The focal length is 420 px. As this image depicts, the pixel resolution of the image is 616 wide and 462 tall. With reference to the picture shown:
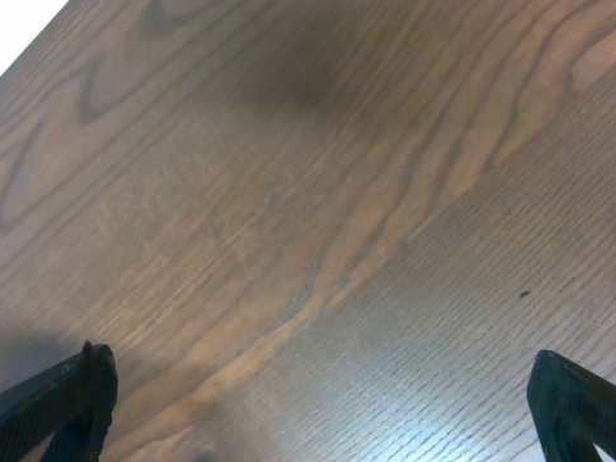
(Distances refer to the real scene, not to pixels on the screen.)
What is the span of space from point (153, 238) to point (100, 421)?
260 millimetres

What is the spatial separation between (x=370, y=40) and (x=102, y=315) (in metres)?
0.30

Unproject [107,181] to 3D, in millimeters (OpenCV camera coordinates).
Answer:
(-167, -41, 350)

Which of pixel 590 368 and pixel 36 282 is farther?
pixel 36 282

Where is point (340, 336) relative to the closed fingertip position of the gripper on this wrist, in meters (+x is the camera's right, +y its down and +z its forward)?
(0.020, 0.041, 0.200)

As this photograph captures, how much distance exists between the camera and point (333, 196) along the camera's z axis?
0.30 metres

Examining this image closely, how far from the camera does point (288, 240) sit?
0.31 m

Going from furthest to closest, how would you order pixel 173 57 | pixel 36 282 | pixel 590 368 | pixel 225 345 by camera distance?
pixel 36 282 > pixel 173 57 > pixel 225 345 > pixel 590 368

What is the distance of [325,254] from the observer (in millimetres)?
301

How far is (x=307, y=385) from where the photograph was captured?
0.30 m

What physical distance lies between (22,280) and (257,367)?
22.5 centimetres

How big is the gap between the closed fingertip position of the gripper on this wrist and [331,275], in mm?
205

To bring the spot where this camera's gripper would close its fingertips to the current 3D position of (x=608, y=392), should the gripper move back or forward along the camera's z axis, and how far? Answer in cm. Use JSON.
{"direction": "back", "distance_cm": 2.4}

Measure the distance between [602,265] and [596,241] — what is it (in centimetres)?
1.5

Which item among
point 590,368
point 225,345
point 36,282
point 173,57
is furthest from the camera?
point 36,282

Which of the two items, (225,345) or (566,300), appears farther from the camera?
(225,345)

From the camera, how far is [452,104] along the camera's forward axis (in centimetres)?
28.3

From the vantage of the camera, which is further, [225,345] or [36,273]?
[36,273]

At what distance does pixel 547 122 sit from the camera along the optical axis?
0.27 metres

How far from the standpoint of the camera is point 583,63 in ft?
0.86

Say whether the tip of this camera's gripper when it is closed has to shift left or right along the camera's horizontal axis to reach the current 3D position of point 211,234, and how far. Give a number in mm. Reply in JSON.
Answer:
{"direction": "left", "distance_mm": 77}

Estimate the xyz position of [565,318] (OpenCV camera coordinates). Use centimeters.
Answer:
(16.5, 5.6, 26.0)

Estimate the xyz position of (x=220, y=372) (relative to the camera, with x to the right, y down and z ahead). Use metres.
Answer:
(-0.066, 0.107, 0.317)

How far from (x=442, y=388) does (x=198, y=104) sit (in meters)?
0.28

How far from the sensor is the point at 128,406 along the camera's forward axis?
33.5 centimetres

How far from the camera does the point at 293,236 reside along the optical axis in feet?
1.01

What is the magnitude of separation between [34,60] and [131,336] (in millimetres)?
261
